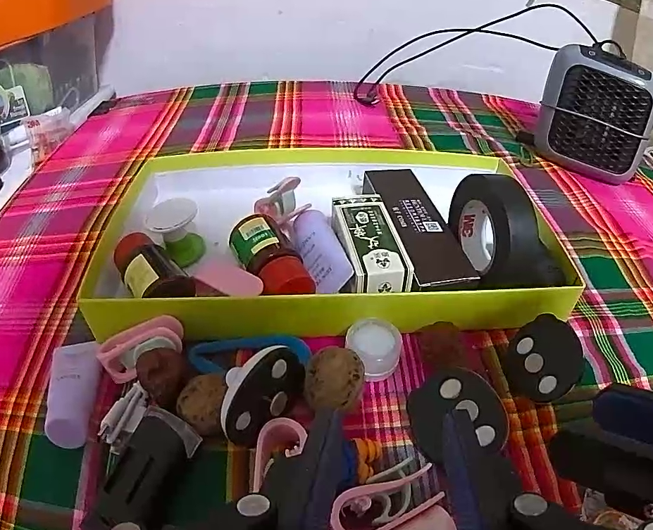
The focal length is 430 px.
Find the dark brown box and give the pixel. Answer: [415, 231]
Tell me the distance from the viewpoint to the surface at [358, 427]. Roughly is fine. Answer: approx. 186 mm
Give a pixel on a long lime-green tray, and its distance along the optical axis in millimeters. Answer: [327, 307], 206 mm
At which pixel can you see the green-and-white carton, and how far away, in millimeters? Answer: [373, 244], 229 mm
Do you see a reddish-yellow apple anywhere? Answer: no
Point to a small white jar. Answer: [373, 345]
